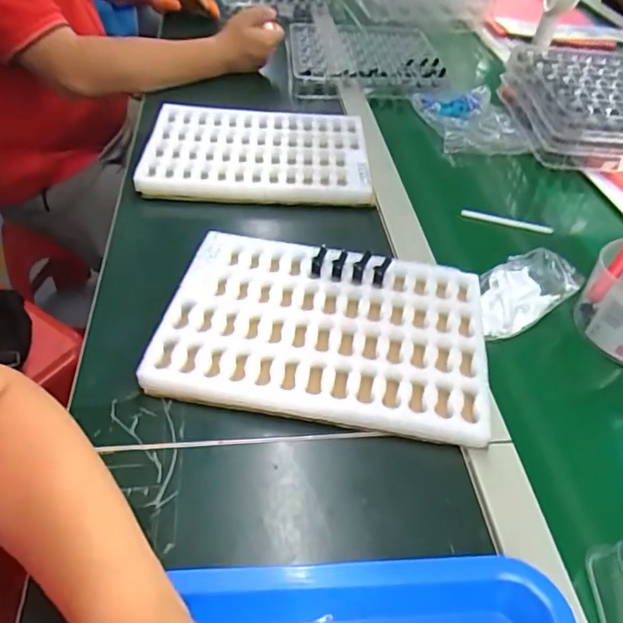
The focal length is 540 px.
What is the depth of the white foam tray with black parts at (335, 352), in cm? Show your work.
Opposite edges: (156, 329), (490, 385)
Real span ≈ 30.1 cm
Apparent span = √((490 - 156)² + (385 - 329)²) = 339 px
Depth = focal length × real span / apparent span = 540 × 30.1 / 339 = 47.9 cm
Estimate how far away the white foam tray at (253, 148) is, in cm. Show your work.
Opposite edges: (135, 167), (372, 181)
Real span ≈ 29.9 cm
Apparent span = √((372 - 135)² + (181 - 167)²) = 237 px
Depth = focal length × real span / apparent span = 540 × 29.9 / 237 = 68.1 cm
